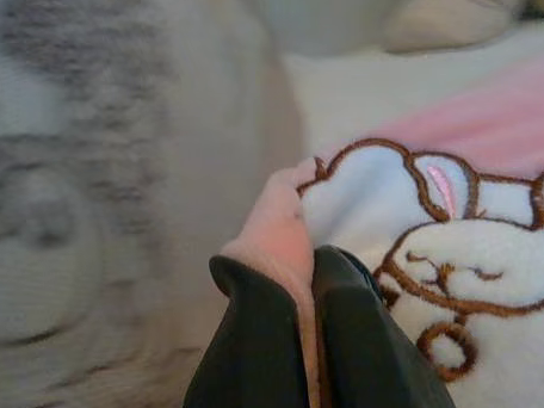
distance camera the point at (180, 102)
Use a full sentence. The distance between the lens and the point at (180, 102) is 250 millimetres.
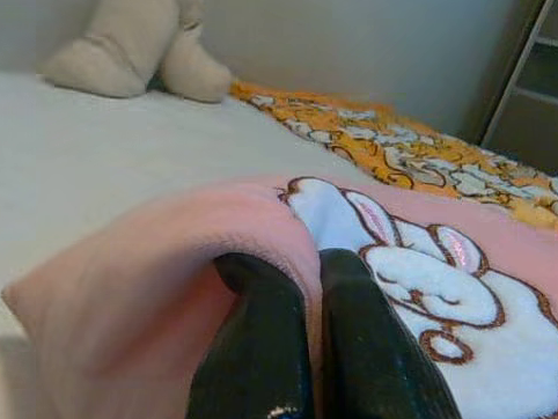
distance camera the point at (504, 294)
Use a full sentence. The distance between the lens and the point at (504, 294) is 135 millimetres.
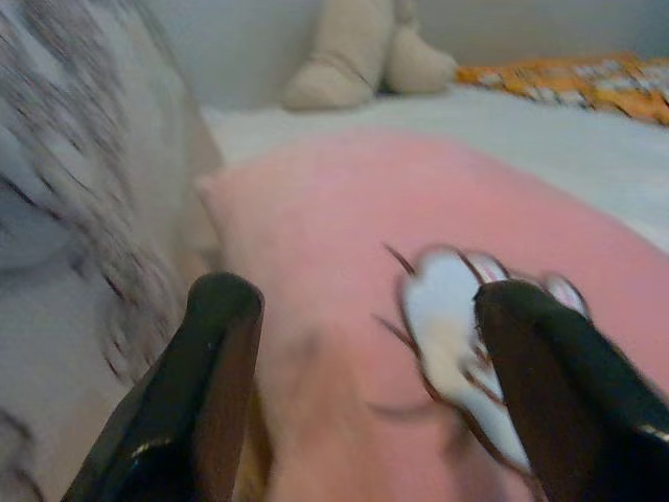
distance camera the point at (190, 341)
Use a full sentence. The distance between the lens and the point at (190, 341) is 71 millimetres.
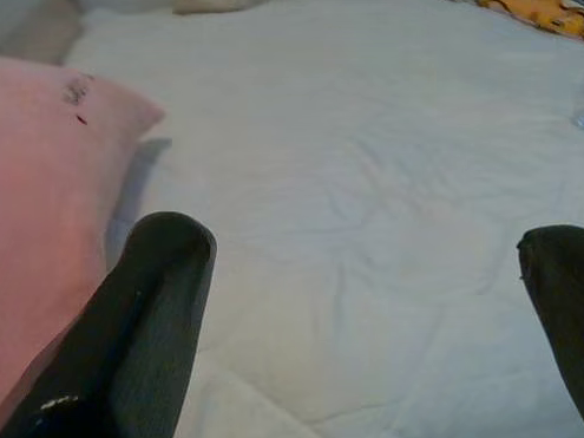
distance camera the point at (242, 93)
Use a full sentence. The distance between the lens and the point at (242, 93) is 663 millimetres.
